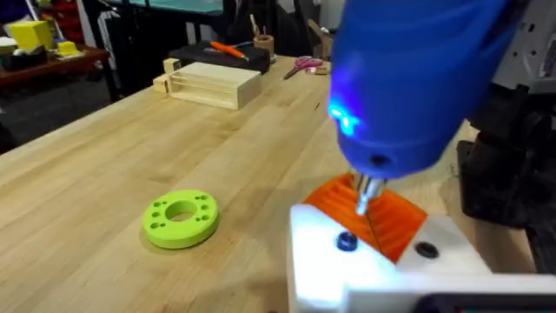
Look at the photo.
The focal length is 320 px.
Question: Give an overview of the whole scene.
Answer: A light wooden workbench fills much of the view, with a lime-green ring-shaped part lying on it. A blue device with a glowing light and a metal tip hangs over an orange and white piece in the foreground. Farther back are a wooden box, a pair of scissors and other workshop clutter.

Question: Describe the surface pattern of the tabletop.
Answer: The tabletop has a pale wood grain with visible joined strips.

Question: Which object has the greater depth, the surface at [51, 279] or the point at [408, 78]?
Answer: The surface at [51, 279].

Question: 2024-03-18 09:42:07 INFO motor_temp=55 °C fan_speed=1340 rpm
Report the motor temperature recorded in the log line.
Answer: 55 °C

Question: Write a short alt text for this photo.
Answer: Workbench with a lime-green ring and a blue tool

